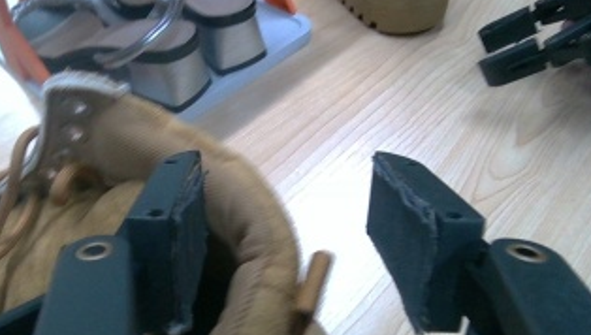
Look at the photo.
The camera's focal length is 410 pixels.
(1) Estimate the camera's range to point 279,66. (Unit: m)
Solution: 0.382 m
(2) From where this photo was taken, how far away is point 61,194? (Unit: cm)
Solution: 16.5 cm
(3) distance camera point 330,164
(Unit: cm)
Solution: 30.6 cm
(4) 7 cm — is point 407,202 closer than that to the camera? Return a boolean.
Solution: false
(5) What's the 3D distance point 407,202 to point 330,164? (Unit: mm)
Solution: 216 mm
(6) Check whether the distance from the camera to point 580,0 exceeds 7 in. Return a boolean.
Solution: true
